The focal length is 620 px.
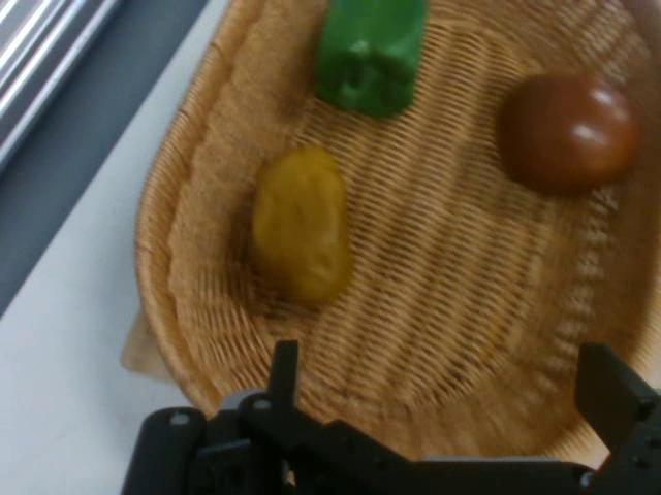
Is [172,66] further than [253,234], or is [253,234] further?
[172,66]

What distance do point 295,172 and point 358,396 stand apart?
132 mm

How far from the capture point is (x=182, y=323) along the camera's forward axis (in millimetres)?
333

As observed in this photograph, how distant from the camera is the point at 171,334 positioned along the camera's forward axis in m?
0.315

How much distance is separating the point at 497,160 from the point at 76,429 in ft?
1.005

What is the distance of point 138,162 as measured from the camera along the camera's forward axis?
0.443m

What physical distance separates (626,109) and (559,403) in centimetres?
16.2

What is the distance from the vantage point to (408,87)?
1.271 feet

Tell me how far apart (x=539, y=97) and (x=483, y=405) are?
173mm

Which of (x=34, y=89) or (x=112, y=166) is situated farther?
(x=34, y=89)

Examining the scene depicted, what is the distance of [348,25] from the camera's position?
1.217 feet

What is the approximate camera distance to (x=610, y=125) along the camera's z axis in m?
0.339

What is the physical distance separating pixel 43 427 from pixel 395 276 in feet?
0.744

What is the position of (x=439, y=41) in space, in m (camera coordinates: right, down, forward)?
(0.075, -0.143, 0.438)

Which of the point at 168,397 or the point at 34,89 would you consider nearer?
the point at 168,397

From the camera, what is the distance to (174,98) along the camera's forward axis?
0.459 metres

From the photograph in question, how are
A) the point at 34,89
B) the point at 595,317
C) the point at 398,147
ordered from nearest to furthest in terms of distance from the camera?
the point at 595,317 < the point at 398,147 < the point at 34,89

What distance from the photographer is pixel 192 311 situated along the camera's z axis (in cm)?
34.5

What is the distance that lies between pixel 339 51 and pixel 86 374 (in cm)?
24.9

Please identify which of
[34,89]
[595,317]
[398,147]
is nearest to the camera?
[595,317]

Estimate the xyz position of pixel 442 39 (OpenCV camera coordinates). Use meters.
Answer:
(0.078, -0.145, 0.439)

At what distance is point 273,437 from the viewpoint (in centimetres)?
12.0

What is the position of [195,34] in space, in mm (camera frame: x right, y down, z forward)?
(-103, -163, 480)
